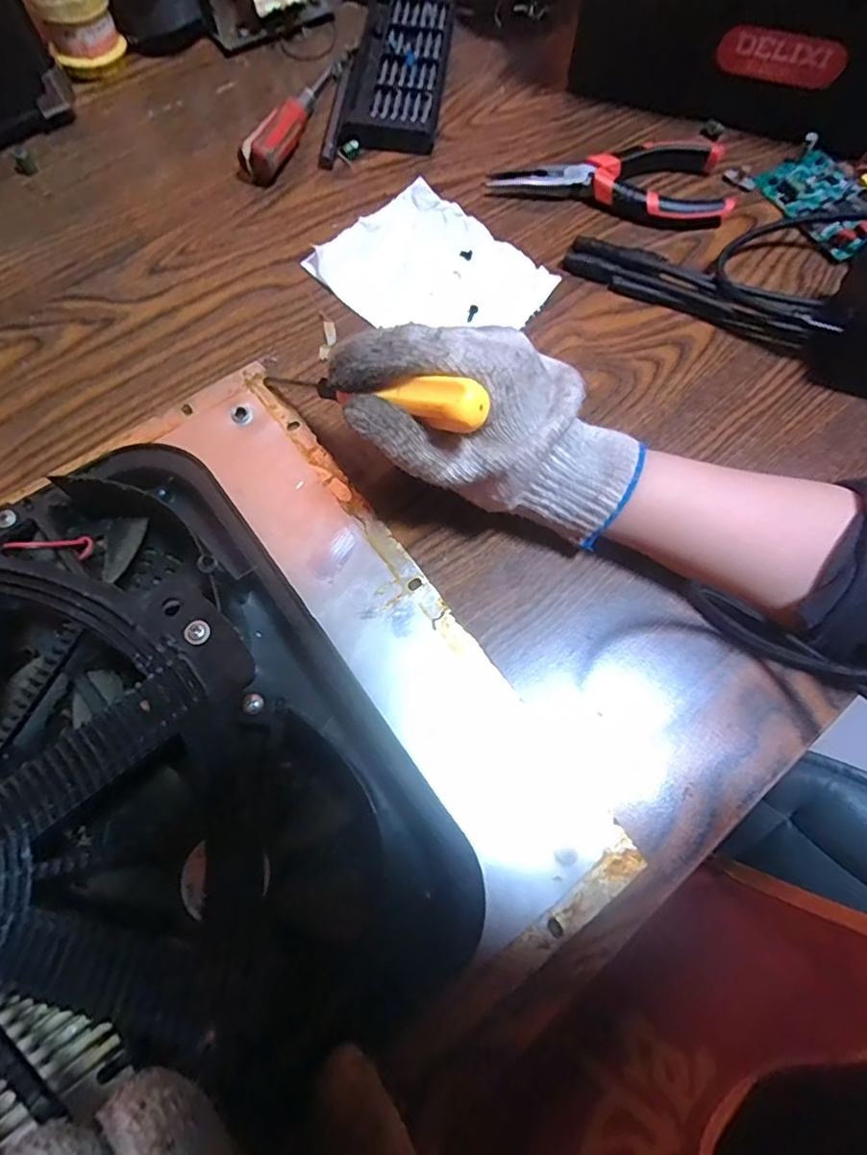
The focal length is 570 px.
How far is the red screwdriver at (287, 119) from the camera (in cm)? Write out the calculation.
Edge pixels: (347, 52), (253, 183)
Physical span across the view ≈ 11.1 cm
Span in pixels = √((347 - 253)² + (183 - 52)²) = 161 px
Depth = focal length · physical span / span in pixels = 570 · 11.1 / 161 = 39.3 cm
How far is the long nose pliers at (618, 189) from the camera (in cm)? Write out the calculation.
Edge pixels: (486, 185), (715, 169)
Physical span across the view ≈ 15.4 cm
Span in pixels = √((715 - 486)² + (185 - 169)²) = 230 px
Depth = focal length · physical span / span in pixels = 570 · 15.4 / 230 = 38.2 cm
